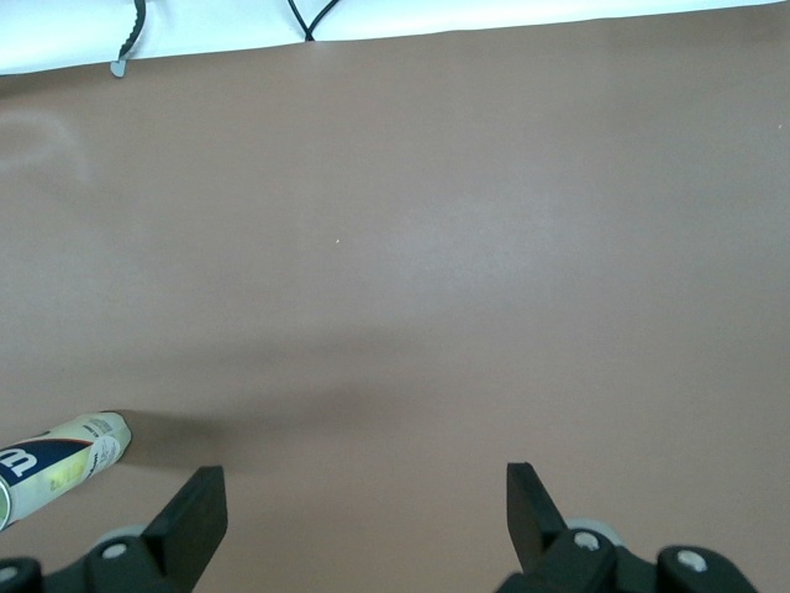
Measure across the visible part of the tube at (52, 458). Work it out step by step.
Actual span ≈ 6.6 cm
Opposite edges: (39, 436), (70, 488)
Apparent span = √((70 − 39)² + (488 − 436)²) = 61 px
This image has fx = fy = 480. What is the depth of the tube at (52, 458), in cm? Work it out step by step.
Depth = focal length × actual span ÷ apparent span = 480 × 6.6 ÷ 61 = 51.9 cm
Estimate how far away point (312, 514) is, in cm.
64.5
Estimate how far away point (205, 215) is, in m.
0.64
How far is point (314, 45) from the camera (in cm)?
62.6
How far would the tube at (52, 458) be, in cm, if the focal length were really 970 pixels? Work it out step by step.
Depth = focal length × actual span ÷ apparent span = 970 × 6.6 ÷ 61 = 105.0 cm
